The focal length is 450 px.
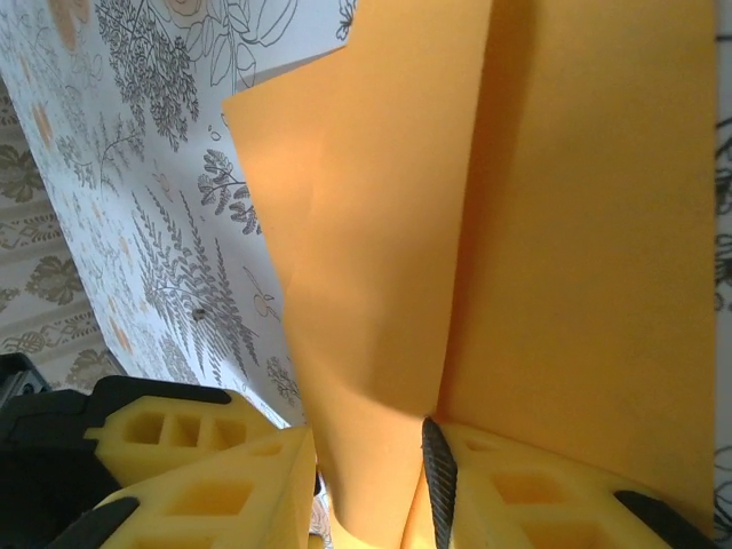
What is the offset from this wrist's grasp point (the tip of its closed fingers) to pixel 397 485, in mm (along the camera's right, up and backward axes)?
(6, -15, -14)

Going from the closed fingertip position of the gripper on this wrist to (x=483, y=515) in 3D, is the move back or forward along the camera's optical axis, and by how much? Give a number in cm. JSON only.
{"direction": "back", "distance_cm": 3.4}

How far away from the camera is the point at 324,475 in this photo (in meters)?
0.131

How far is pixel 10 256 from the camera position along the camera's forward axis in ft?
1.806

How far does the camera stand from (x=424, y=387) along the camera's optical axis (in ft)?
0.293

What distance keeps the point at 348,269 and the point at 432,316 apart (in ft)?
0.069

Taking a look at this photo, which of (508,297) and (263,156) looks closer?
(508,297)

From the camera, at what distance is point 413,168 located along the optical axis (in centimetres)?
7.4

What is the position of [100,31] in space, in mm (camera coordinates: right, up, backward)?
(-108, 97, -177)

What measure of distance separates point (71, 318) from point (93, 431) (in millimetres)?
593

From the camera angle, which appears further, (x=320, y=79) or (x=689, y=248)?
(x=320, y=79)

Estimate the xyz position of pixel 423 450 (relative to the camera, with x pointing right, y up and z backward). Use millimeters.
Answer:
(11, -36, -90)

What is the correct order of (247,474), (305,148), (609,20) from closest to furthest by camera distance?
(609,20) < (247,474) < (305,148)

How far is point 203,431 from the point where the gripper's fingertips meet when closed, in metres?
0.064

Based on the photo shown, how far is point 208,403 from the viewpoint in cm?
13.9

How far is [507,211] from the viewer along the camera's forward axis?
0.214ft

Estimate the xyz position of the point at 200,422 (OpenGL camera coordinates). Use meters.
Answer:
(-0.051, -0.045, -0.134)

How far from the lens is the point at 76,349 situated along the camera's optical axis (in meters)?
0.621

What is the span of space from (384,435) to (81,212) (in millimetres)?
369

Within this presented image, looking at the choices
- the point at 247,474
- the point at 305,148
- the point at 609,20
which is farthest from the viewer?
the point at 305,148

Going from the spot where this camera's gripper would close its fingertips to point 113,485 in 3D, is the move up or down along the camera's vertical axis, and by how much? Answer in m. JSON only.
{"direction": "down", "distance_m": 0.024}

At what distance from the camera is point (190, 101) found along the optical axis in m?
0.135

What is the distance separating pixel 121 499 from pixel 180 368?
0.235m

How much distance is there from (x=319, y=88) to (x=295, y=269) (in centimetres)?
4.1

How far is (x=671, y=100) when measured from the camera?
0.151 feet

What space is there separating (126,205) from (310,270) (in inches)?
7.35

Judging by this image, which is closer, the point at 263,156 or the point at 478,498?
the point at 478,498
